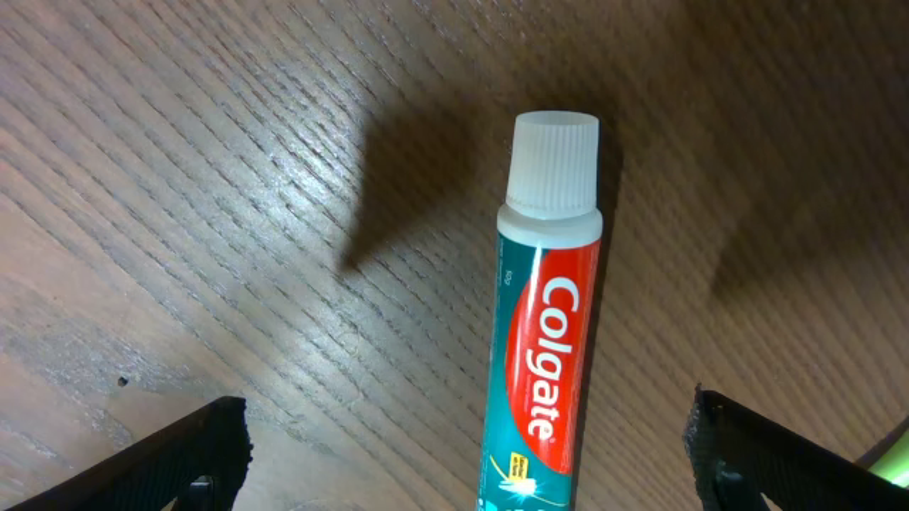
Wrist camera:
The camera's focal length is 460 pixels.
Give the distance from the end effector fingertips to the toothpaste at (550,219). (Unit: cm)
4.6 cm

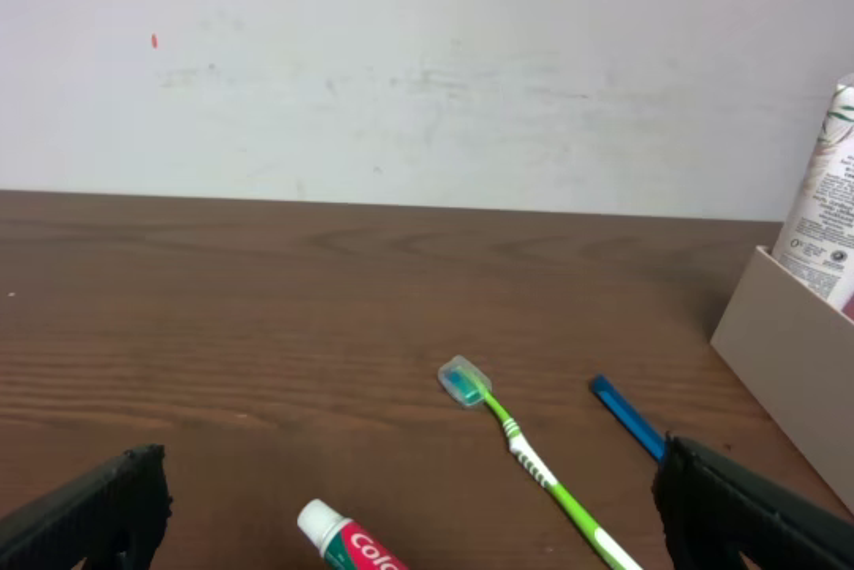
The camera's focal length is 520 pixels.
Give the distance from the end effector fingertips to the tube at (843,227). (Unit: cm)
37.1 cm

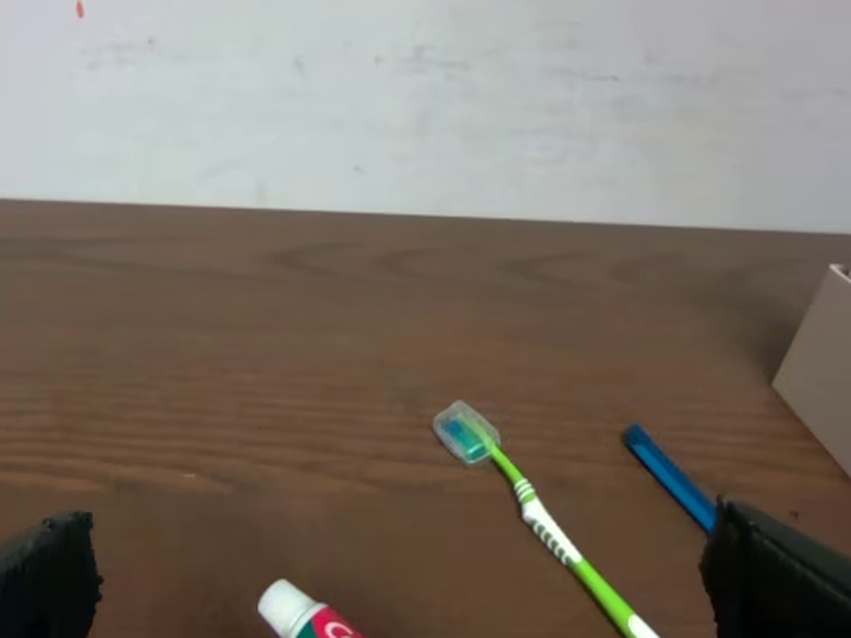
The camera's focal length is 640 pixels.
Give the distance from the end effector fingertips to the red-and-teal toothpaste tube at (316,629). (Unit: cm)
16.4 cm

